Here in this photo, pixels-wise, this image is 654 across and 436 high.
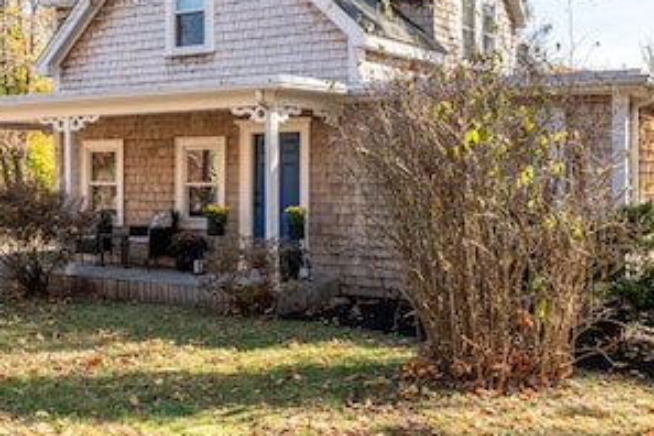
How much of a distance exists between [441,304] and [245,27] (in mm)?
8117

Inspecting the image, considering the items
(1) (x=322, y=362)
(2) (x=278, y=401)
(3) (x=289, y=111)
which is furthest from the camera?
(3) (x=289, y=111)

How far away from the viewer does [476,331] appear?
22.6 ft

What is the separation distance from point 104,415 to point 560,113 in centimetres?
457

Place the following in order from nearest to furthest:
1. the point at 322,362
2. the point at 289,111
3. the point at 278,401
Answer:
the point at 278,401
the point at 322,362
the point at 289,111

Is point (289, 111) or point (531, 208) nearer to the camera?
point (531, 208)

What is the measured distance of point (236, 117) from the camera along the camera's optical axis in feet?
42.8

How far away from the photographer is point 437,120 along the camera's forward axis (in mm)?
6617

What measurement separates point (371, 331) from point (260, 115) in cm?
337

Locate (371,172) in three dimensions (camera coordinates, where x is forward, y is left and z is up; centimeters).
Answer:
(723, -38, 40)

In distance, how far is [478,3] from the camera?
53.0ft

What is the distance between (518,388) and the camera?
6995 millimetres

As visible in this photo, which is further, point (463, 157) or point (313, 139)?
point (313, 139)

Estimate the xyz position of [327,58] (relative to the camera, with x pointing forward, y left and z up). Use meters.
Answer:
(12.90, 0.01, 2.53)

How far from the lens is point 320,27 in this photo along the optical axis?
12976 millimetres

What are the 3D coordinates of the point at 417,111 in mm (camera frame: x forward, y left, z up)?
(6772, -734, 884)

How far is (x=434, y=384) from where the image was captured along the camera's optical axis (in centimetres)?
710

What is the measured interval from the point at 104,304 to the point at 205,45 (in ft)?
16.8

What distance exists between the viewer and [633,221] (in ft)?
25.9

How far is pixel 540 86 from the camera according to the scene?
22.7ft

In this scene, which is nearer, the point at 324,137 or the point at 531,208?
the point at 531,208

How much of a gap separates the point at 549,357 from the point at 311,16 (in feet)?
25.4

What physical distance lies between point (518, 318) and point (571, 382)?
3.38 ft
